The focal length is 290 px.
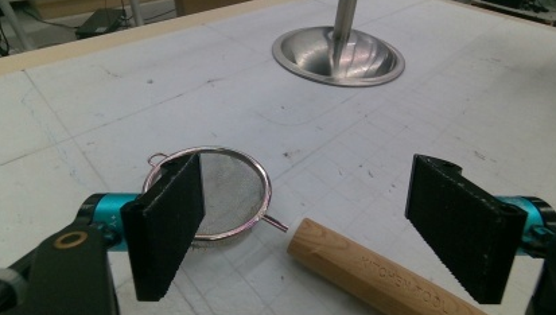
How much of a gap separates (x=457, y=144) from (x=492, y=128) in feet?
0.156

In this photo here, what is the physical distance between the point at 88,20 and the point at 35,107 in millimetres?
1979

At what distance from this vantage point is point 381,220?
0.568 feet

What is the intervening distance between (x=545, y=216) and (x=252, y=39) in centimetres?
33.2

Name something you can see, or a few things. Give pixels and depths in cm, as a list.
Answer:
- strainer (232, 191): 18.1 cm
- wooden handle (368, 275): 13.1 cm

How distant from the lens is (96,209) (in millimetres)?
74

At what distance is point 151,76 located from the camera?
0.277 meters

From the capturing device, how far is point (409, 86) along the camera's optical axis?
0.950ft

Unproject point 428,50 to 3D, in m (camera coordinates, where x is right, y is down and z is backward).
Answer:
(0.185, -0.131, -0.357)

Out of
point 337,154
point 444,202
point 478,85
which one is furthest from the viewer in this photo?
point 478,85

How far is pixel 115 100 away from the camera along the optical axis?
0.245 metres

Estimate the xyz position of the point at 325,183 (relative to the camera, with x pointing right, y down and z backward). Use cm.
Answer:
(3.1, 1.7, -19.1)

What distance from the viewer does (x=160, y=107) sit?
24.1cm

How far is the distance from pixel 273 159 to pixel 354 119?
3.34 inches

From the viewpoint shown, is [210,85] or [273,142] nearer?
[273,142]

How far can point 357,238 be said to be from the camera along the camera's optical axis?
163mm

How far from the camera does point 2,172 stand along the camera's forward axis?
181mm

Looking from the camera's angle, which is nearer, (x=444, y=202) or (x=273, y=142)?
(x=444, y=202)
